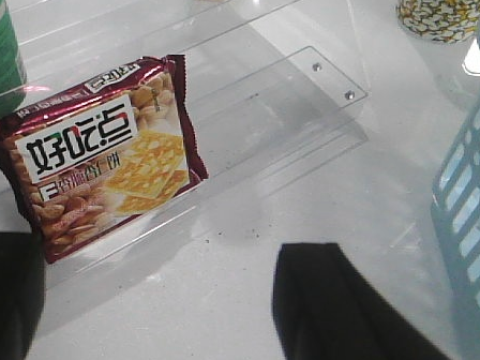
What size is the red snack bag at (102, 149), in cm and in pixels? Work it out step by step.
Actual size ≈ 13.3 cm
Opposite edges: (16, 195), (184, 106)
Size in pixels = √((184 − 16)² + (195 − 106)²) = 190 px
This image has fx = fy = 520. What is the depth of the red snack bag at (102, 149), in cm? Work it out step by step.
Depth = focal length × actual size ÷ size in pixels = 520 × 13.3 ÷ 190 = 36.4 cm
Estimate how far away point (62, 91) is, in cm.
35.4
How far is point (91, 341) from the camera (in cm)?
37.4
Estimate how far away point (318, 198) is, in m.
0.444
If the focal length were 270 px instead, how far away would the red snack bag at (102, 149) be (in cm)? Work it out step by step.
Depth = focal length × actual size ÷ size in pixels = 270 × 13.3 ÷ 190 = 18.9 cm
